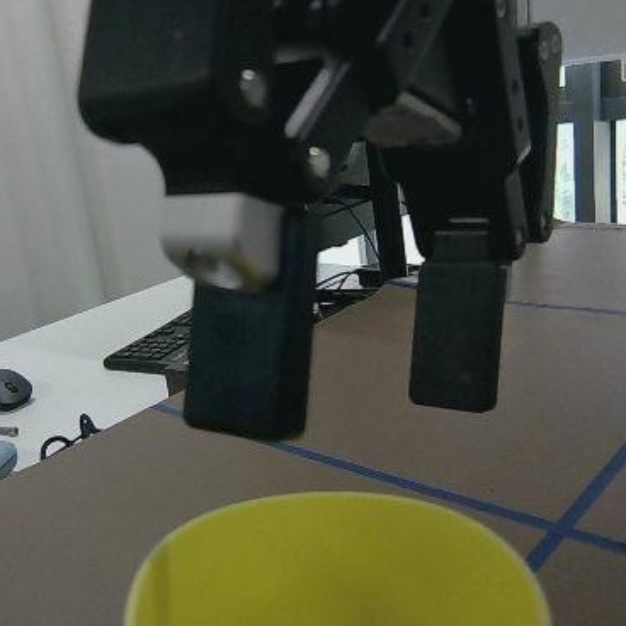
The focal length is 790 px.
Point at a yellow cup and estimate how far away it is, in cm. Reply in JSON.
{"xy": [303, 601], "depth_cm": 16.5}
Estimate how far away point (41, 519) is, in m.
0.570
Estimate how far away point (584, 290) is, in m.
0.905
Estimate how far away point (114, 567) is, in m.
0.502
